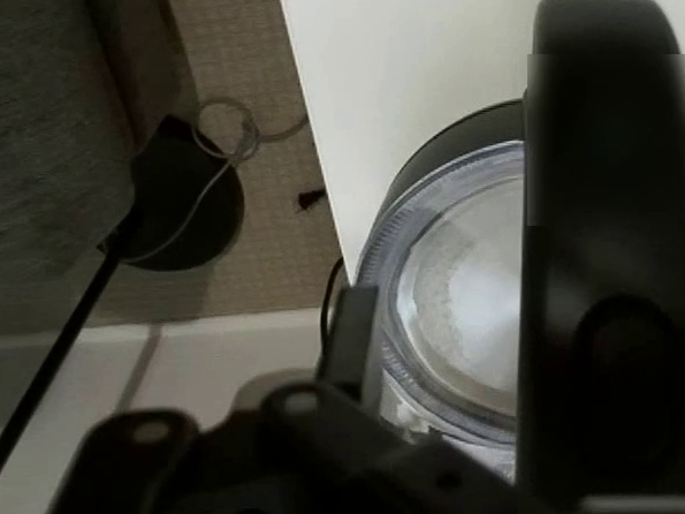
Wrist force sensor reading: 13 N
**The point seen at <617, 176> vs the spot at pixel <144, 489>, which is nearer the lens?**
The spot at pixel <144, 489> is closer.

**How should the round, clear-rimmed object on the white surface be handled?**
Grip gently and keep it level.

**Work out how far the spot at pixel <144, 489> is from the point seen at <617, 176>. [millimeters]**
About 109 mm.

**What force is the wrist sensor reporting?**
The wrist sensor is reporting 13 N.

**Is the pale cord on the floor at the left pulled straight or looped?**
The pale cord is looped into a loose coil.

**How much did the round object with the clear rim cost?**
The photo can't tell us what it cost.

